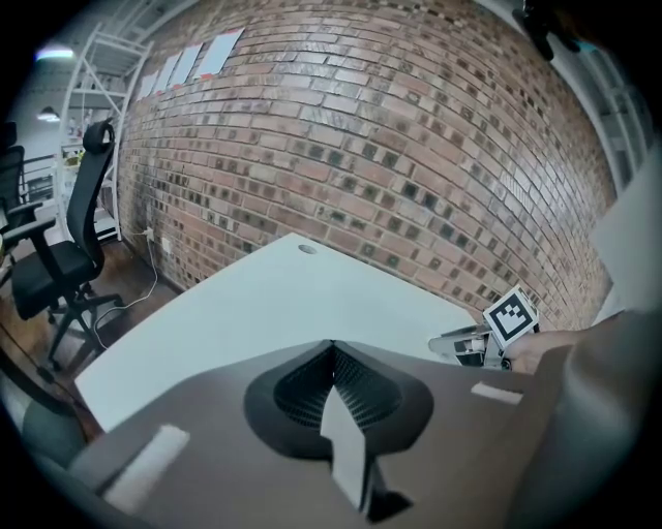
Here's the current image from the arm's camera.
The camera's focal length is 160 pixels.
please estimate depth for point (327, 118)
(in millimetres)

The camera is separated from point (327, 118) by 395 millimeters.

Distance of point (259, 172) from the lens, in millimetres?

The camera is separated from point (259, 172) by 496 millimeters.

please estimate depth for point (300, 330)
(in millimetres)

From the lens, point (300, 330) is about 211 millimeters away.

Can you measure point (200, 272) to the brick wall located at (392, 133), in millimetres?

A straight line from point (200, 272) to the brick wall located at (392, 133) would be 1104 millimeters long.

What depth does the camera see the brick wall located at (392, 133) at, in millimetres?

From where the picture was taken, the brick wall located at (392, 133) is about 384 millimeters away.

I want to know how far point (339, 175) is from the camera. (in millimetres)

Point (339, 175) sits 463 millimeters from the camera.

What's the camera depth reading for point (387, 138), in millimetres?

The range from the camera to point (387, 138) is 394 millimeters.

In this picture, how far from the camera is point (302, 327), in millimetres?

Measured from the camera, point (302, 327) is 217 millimeters away.

